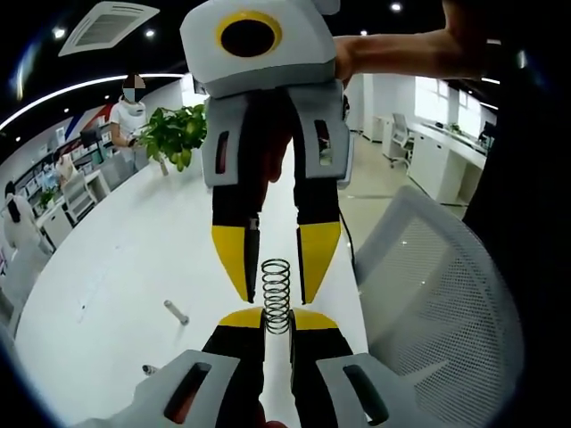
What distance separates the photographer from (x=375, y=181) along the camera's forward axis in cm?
228.6

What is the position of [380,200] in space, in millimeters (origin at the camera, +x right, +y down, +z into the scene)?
(1123, -256, 1911)

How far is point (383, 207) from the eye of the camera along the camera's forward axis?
1.795m

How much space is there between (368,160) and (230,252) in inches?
137.03

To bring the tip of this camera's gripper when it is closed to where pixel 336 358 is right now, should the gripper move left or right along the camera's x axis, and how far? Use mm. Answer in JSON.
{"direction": "right", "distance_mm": 17}

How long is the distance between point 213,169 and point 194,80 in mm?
2004

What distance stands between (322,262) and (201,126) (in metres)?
0.702

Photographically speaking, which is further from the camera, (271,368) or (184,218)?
(184,218)

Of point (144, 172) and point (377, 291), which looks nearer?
point (377, 291)

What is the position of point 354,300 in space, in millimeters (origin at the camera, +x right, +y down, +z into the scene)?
(113, 120, 256)

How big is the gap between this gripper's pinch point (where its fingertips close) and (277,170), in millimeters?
101

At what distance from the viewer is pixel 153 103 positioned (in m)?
3.957

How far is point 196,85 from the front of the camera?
55.89 inches

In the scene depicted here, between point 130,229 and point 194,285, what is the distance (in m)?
0.367

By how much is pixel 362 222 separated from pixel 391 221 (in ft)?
4.916

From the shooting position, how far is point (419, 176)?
2012 mm

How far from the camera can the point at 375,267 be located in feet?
0.936

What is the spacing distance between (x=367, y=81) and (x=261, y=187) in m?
4.994

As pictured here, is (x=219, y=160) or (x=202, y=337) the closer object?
(x=219, y=160)

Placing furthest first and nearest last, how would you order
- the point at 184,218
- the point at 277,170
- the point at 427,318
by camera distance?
1. the point at 184,218
2. the point at 427,318
3. the point at 277,170

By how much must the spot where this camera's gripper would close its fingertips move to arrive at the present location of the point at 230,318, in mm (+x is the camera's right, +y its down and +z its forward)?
(-29, -9, -30)

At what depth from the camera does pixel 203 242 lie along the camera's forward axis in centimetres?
39.0

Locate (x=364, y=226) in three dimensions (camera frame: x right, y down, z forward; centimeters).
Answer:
(75.5, 2.9, 159.1)

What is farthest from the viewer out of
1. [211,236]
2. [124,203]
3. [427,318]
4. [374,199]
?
[374,199]

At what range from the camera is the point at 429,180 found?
1.810m

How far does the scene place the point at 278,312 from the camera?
113 mm

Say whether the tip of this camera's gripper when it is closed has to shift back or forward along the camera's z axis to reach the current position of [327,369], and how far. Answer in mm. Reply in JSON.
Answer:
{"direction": "back", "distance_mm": 68}
